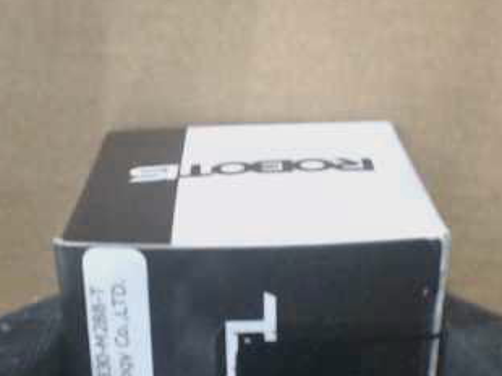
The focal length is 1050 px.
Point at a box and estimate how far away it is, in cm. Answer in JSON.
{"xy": [253, 269], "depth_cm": 12.2}
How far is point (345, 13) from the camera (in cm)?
16.3
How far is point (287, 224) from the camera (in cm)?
12.6
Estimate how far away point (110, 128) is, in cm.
17.2
